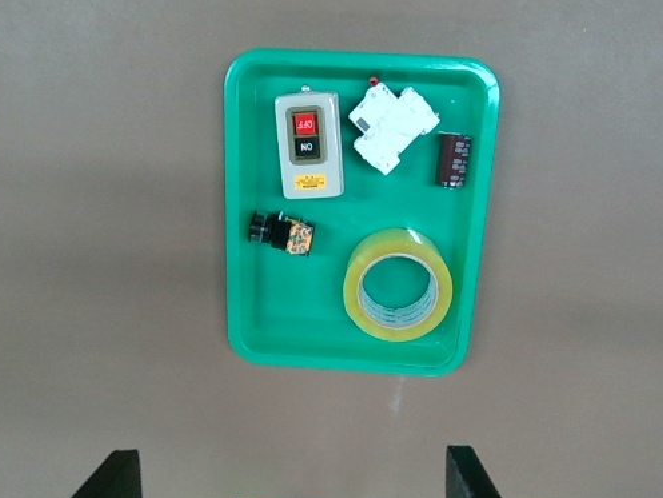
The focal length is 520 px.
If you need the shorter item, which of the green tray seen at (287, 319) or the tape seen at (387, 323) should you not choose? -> the green tray
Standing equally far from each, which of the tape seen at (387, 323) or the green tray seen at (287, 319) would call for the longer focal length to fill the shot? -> the tape
